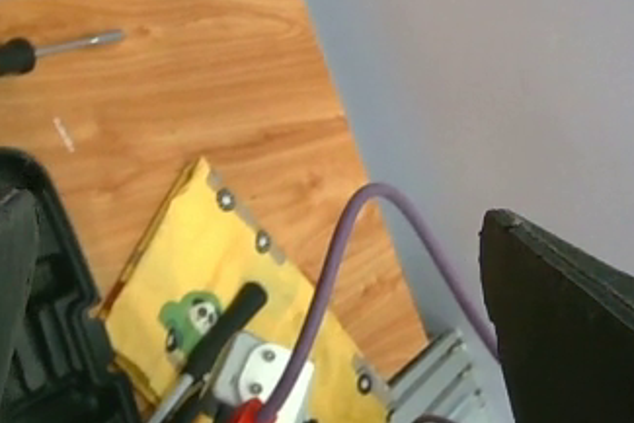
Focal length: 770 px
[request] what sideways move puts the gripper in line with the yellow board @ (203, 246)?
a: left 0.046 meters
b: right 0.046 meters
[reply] a: left 0.046 meters
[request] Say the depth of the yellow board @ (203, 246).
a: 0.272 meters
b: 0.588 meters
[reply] b: 0.588 meters
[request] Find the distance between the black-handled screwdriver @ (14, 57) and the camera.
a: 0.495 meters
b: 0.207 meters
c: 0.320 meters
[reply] a: 0.495 meters
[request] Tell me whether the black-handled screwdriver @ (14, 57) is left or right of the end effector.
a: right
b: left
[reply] b: left
